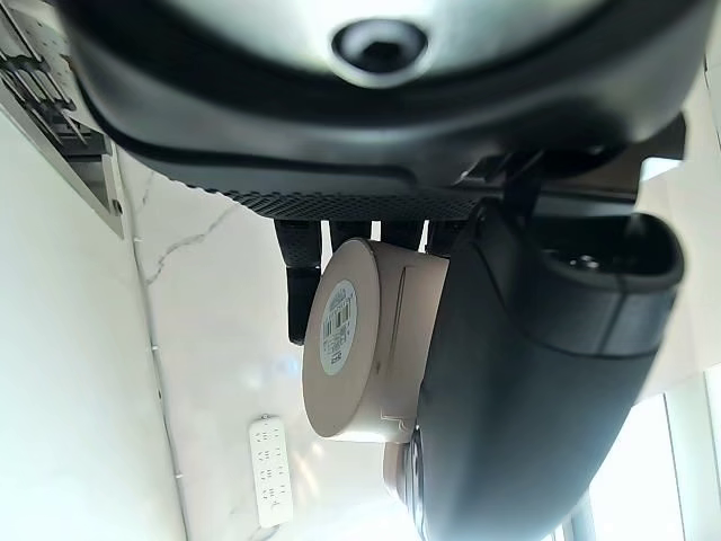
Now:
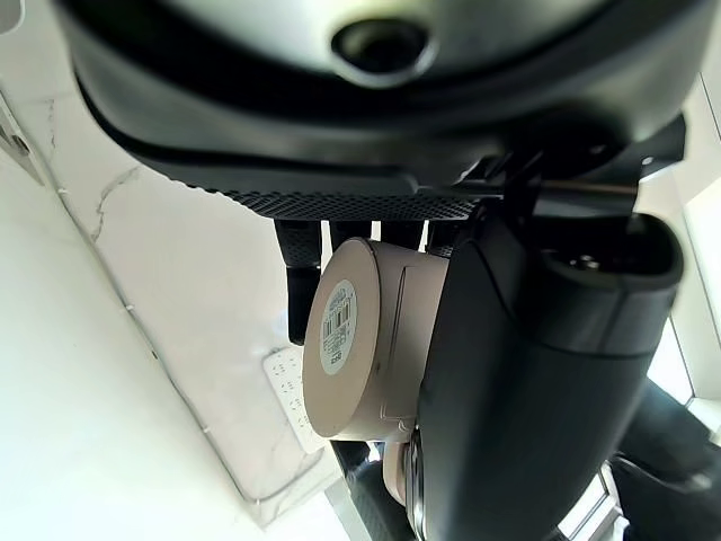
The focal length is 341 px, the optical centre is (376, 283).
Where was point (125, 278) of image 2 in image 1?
[160, 322]
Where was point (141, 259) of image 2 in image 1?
[179, 308]
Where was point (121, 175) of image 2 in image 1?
[188, 237]
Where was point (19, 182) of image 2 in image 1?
[107, 233]
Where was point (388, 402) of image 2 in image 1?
moved
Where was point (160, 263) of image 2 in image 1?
[193, 315]
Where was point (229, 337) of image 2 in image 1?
[228, 394]
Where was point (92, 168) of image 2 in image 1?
[168, 226]
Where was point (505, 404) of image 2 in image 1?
on the gripper
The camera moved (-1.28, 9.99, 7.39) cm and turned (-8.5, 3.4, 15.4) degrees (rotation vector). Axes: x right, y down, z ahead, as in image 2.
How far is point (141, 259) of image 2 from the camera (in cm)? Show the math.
Same point in image 1: (179, 308)
Lens distortion: small
Corrected for the turn = (179, 308) rotated by (8.5, -3.4, -15.4) degrees = (161, 313)
Shift in y = 313 - 259 = 54 px
Pixels from centre = 313 - 283 = 30 px
Depth = (focal length × move down - pixels from centre × move ahead) / shift = (341 × 9.99 - 30 × 7.39) / 54 = (3406.59 - 221.7) / 54 = 3184.89 / 54 = 59.0 cm
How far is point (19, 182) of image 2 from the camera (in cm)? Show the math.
Same point in image 1: (107, 233)
Lens distortion: small
Corrected for the turn = (107, 233) rotated by (8.5, -3.4, -15.4) degrees = (56, 259)
Shift in y = 259 - 182 = 77 px
Pixels from centre = 259 - 283 = -24 px
Depth = (focal length × move down - pixels from centre × move ahead) / shift = (341 × 9.99 - (-24) × 7.39) / 77 = (3406.59 - (-177.36)) / 77 = 3583.95 / 77 = 46.5 cm
